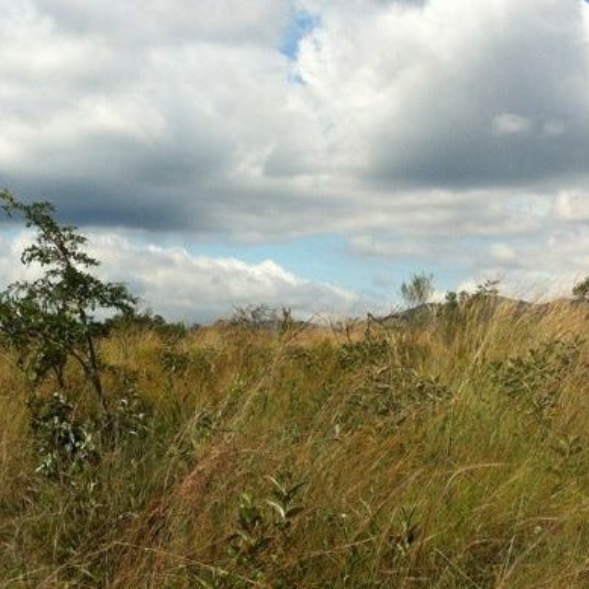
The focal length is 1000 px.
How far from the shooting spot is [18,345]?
5827 millimetres

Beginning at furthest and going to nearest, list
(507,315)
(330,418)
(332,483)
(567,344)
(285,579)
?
1. (507,315)
2. (567,344)
3. (330,418)
4. (332,483)
5. (285,579)

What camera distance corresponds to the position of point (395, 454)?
4.59m

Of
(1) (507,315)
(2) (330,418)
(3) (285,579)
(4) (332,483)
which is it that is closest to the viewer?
(3) (285,579)

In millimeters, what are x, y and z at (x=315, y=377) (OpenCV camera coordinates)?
(146, 566, 6749)

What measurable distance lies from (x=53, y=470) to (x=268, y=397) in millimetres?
1350

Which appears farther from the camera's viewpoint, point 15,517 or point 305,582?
point 15,517

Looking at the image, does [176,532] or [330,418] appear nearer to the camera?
[176,532]

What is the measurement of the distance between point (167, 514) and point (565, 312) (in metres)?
5.03

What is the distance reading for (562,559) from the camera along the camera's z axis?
3.45 meters

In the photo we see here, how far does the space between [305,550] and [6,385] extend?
409cm

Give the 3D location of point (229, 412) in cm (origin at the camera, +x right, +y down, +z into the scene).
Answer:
(-37, 67, 569)

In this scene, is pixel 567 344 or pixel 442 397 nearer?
pixel 442 397

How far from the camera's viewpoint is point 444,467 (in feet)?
14.2

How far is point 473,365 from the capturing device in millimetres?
6291

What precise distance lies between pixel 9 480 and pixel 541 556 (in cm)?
261

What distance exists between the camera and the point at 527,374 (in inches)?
225

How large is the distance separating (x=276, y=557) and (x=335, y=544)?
14.8 inches

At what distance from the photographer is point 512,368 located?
5782 mm

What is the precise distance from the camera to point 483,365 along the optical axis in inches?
240

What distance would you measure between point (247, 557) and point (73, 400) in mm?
3203

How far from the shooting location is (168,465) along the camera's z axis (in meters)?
4.42

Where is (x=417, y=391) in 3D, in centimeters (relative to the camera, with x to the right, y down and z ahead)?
(67, 53, 539)
